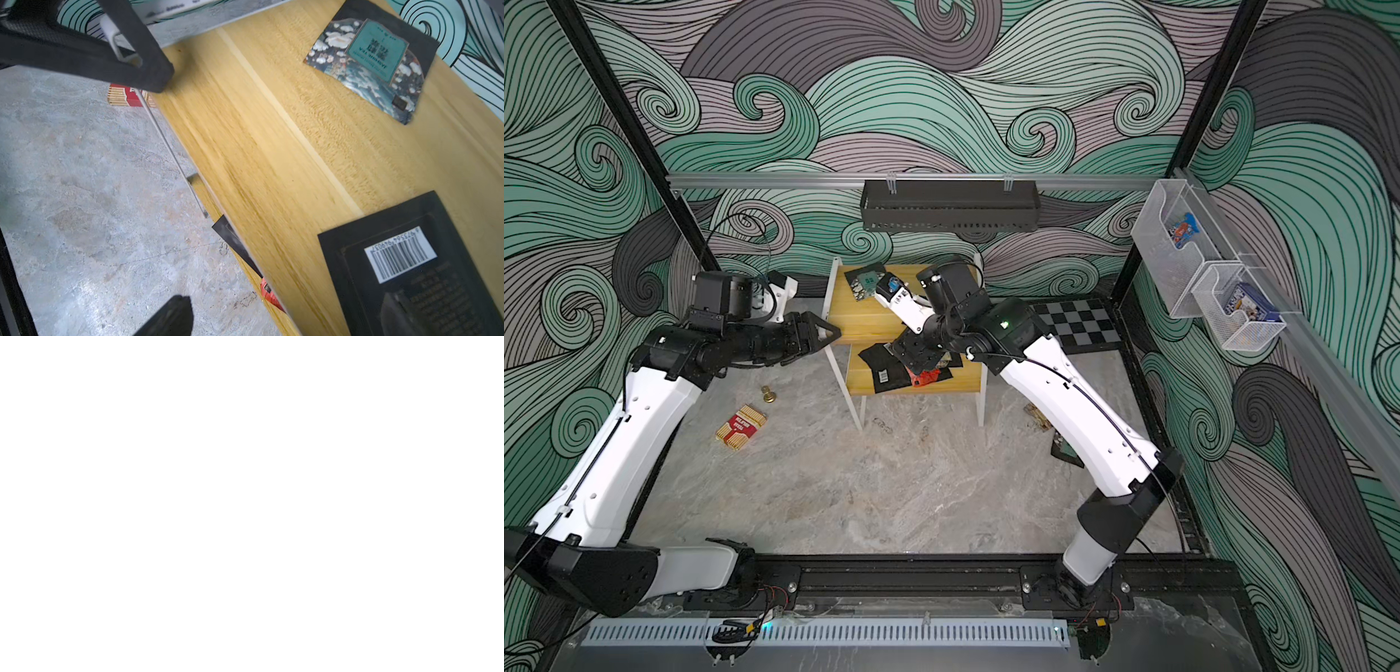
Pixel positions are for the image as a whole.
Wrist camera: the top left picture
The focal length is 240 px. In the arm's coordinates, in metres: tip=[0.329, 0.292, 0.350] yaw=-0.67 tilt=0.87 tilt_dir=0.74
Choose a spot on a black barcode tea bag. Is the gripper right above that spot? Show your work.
Black barcode tea bag: pixel (418, 273)
Going straight down, the gripper lands at: (278, 303)
Offset right in the image ≈ 0.070 m
Offset up in the image ≈ 0.013 m
Image right, in the arm's axes = (cos(yaw), sin(yaw)) = (cos(-0.67), sin(-0.67)) = (0.784, -0.621)
Image up, in the arm's axes = (-sin(yaw), cos(yaw)) = (0.621, 0.784)
Move = offset right × image right + offset up × image up = 0.070 × (0.784, -0.621) + 0.013 × (0.621, 0.784) = (0.063, -0.033) m
New position = tip + move = (0.329, 0.292) + (0.063, -0.033) = (0.392, 0.259) m
Distance to move = √(0.063² + (-0.033)²) = 0.071 m
Lined up (within 0.02 m)? 0.071 ≥ 0.02, so no
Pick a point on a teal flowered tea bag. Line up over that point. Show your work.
Teal flowered tea bag: pixel (371, 63)
Going straight down, the gripper lands at: (278, 303)
Offset right in the image ≈ 0.061 m
Offset up in the image ≈ 0.137 m
Image right, in the arm's axes = (cos(yaw), sin(yaw)) = (cos(-0.67), sin(-0.67)) = (0.784, -0.621)
Image up, in the arm's axes = (-sin(yaw), cos(yaw)) = (0.621, 0.784)
Move = offset right × image right + offset up × image up = 0.061 × (0.784, -0.621) + 0.137 × (0.621, 0.784) = (0.133, 0.070) m
New position = tip + move = (0.329, 0.292) + (0.133, 0.070) = (0.462, 0.362) m
Distance to move = √(0.133² + 0.070²) = 0.150 m
Lined up already (within 0.02 m)? 0.150 ≥ 0.02, so no
